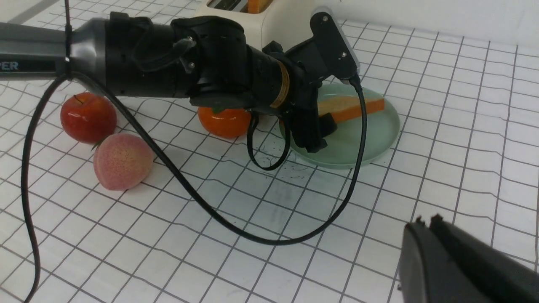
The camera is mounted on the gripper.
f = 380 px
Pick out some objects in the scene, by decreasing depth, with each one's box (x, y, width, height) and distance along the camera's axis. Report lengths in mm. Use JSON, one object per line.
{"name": "green plate", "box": [291, 83, 109, 86], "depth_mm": 563}
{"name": "peach", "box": [93, 133, 61, 58], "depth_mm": 515}

